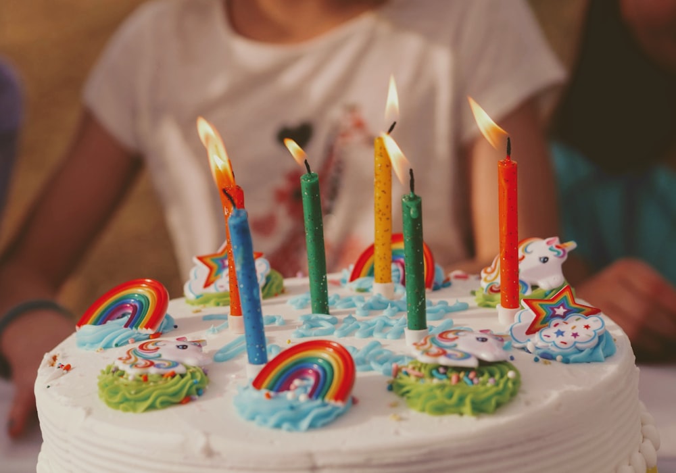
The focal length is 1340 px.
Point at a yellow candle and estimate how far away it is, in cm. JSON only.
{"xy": [383, 198], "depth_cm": 57.2}
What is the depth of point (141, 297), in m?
0.568
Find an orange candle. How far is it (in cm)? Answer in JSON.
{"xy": [226, 202], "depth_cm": 54.1}
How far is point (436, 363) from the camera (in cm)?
49.0
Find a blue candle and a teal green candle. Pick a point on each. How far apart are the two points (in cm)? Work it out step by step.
Blue candle: at (248, 287), depth: about 48.2 cm
Teal green candle: at (414, 259), depth: about 50.7 cm
Offset across the image: about 6.2 cm
Depth offset = 50.7 - 48.2 = 2.5 cm
Distance = sqrt(offset across the image^2 + depth offset^2) = sqrt(6.2^2 + 2.5^2) = 6.7 cm
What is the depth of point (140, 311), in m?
0.564
